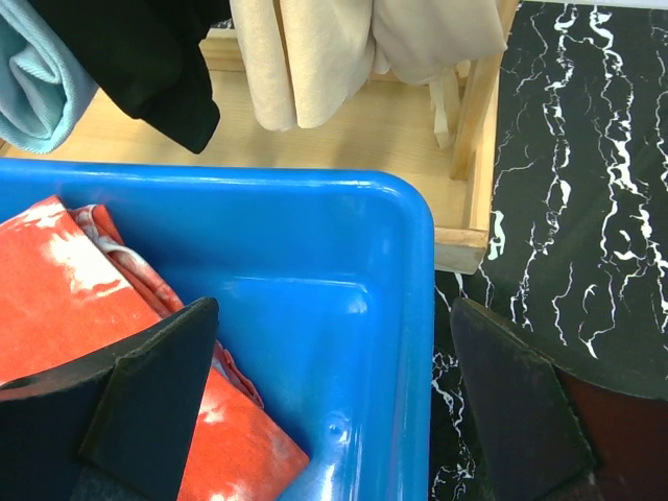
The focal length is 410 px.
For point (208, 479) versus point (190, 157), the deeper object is point (190, 157).
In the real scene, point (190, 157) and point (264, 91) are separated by 28.5 cm, point to point.
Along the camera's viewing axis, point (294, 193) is 27.3 cm out.
